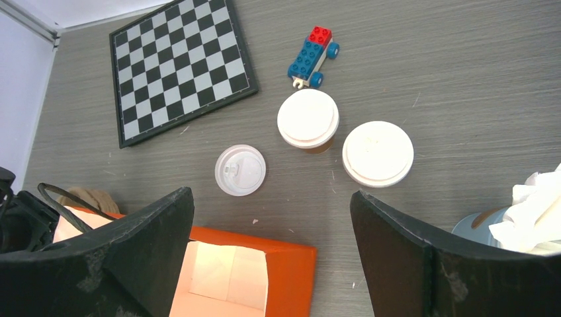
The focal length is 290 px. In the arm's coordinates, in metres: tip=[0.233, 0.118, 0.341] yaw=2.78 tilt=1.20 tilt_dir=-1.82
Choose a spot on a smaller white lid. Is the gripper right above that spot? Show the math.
Smaller white lid: pixel (308, 111)
Going straight down, the gripper lands at: (335, 235)
Gap right in the image ≈ -0.016 m
Gap up in the image ≈ 0.165 m
Image right, in the arm's axes = (cos(yaw), sin(yaw)) = (cos(2.78), sin(2.78)) = (-0.935, 0.354)
Image up, in the arm's axes = (-sin(yaw), cos(yaw)) = (-0.354, -0.935)
Move = gap right × image right + gap up × image up = -0.016 × (-0.935, 0.354) + 0.165 × (-0.354, -0.935) = (-0.043, -0.160) m
New position = tip + move = (0.233, 0.118) + (-0.043, -0.160) = (0.190, -0.042) m
Distance to move = √((-0.043)² + (-0.160)²) = 0.166 m
Lined up (within 0.02 m)? 0.166 ≥ 0.02, so no
